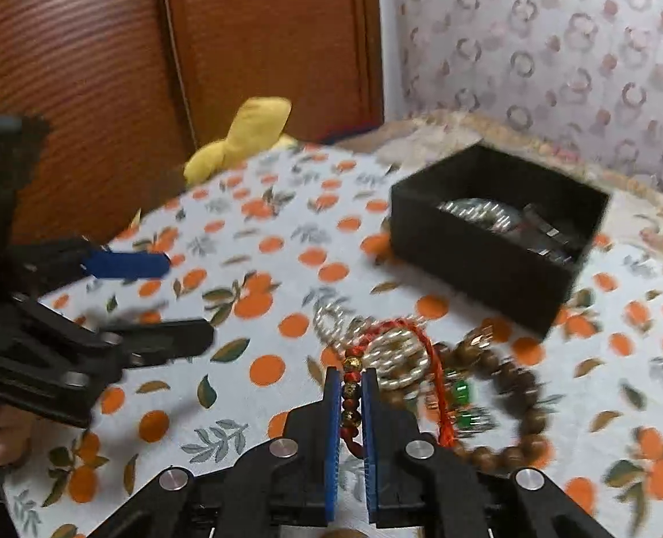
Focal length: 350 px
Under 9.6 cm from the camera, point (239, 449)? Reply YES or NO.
NO
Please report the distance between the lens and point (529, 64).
Roughly 146.9 cm
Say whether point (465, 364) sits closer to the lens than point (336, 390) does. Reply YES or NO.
NO
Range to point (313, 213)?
Roughly 31.9 cm
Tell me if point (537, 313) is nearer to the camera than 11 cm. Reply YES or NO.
NO
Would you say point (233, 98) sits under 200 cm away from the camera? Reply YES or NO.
YES
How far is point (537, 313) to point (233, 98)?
Roughly 90.3 cm
